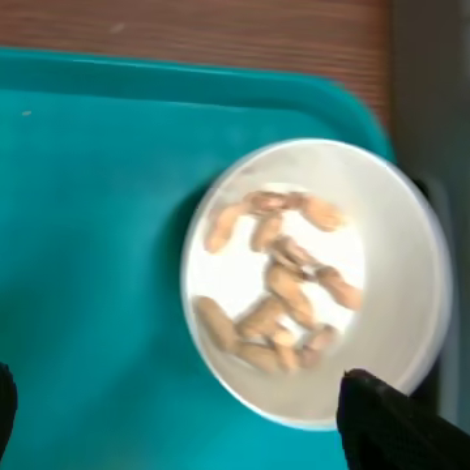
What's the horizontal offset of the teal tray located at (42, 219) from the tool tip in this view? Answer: left 2.5 inches
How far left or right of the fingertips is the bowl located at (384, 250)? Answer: right 4.0 inches
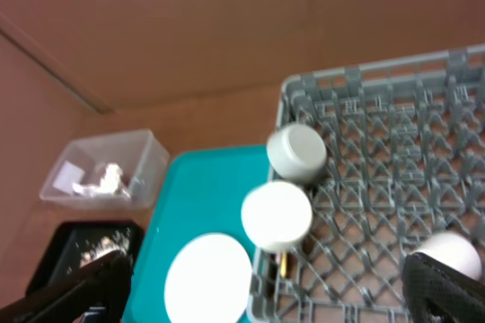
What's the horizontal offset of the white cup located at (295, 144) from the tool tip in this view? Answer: right 2.0 inches
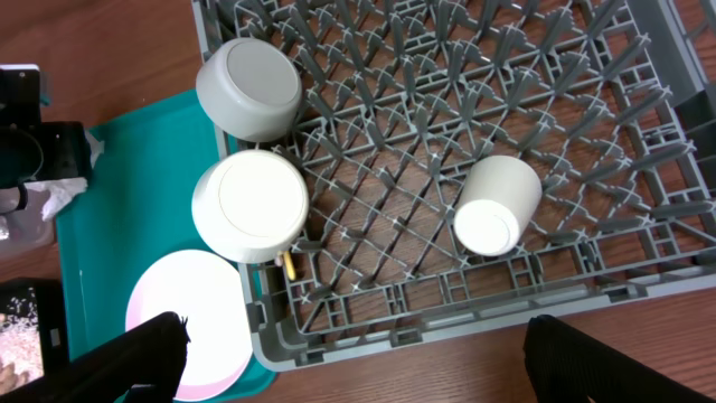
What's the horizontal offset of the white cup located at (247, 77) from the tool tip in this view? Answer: left 4.5 inches
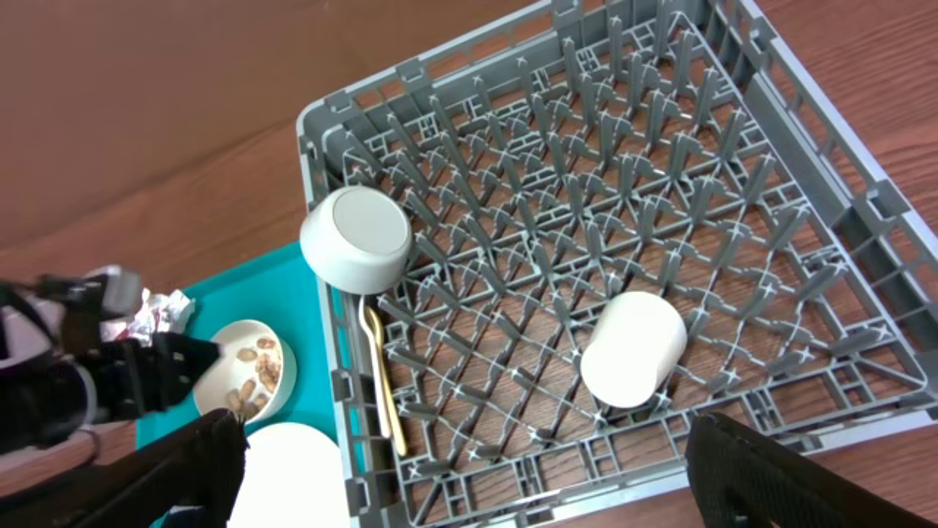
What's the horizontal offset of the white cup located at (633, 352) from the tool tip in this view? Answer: right 4.8 inches
